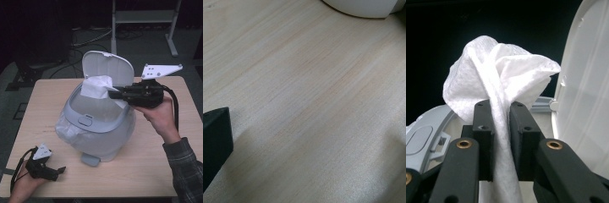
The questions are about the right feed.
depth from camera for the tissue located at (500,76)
12.4 cm.
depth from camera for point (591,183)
5.5 cm.
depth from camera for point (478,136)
7.5 cm.
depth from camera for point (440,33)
96.1 cm.
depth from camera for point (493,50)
13.1 cm.
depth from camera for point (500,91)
10.9 cm.
